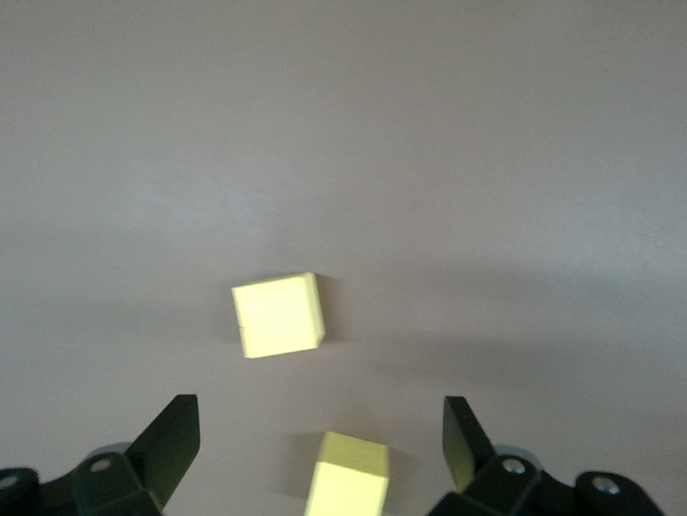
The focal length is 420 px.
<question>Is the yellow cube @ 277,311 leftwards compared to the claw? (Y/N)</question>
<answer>Y.</answer>
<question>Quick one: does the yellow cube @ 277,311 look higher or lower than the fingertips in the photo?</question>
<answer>Higher.</answer>
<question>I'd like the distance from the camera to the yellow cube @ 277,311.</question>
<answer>35.5 centimetres.</answer>
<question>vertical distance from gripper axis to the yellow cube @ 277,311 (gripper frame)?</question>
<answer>0.4 centimetres up.</answer>
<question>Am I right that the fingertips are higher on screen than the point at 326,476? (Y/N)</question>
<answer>Y.</answer>
